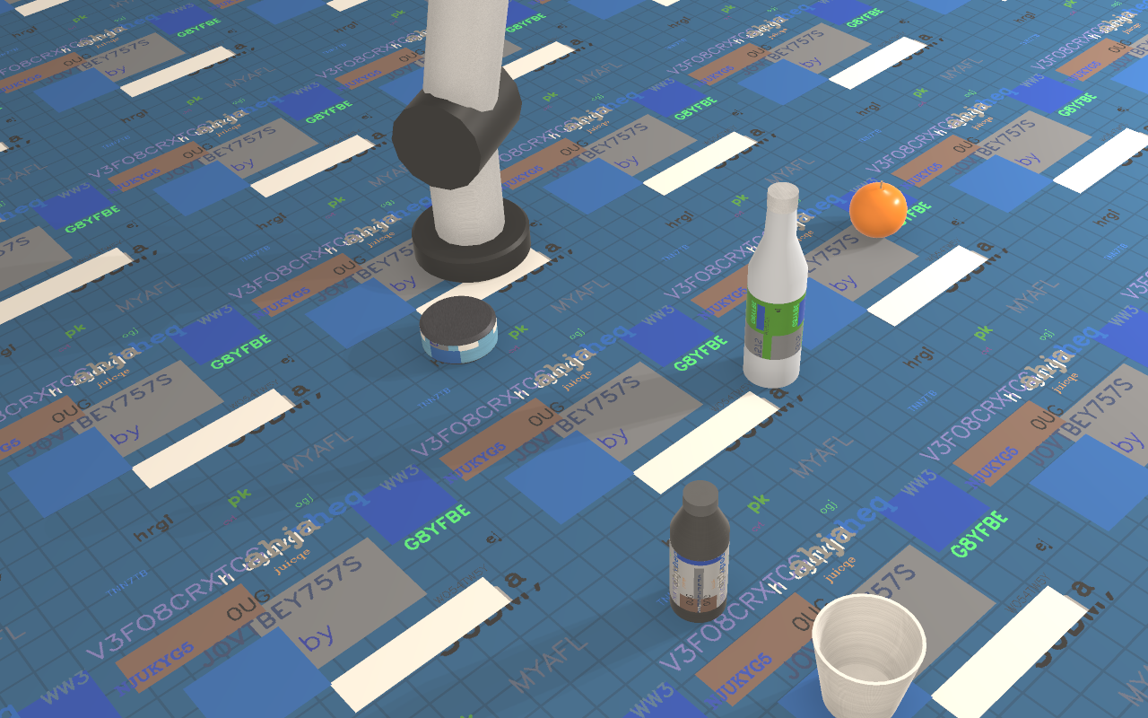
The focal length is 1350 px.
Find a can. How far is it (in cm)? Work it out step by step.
Position in the image: (458, 329)
Endpoints: (420, 330), (497, 330)
Apparent span = 497 − 420 = 77 px
Physical span ≈ 8.4 cm
Depth = focal length × physical span ÷ apparent span = 1350 × 8.4 ÷ 77 = 147.3 cm
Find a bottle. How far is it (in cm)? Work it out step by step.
Position in the image: (699, 555)
Endpoints: (670, 551), (728, 551)
Apparent span = 728 − 670 = 58 px
Physical span ≈ 5.0 cm
Depth = focal length × physical span ÷ apparent span = 1350 × 5.0 ÷ 58 = 116.4 cm
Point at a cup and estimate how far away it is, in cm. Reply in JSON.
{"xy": [866, 654], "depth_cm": 115.5}
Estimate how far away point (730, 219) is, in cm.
166.7
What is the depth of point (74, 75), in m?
2.02
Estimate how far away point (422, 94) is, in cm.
148.1
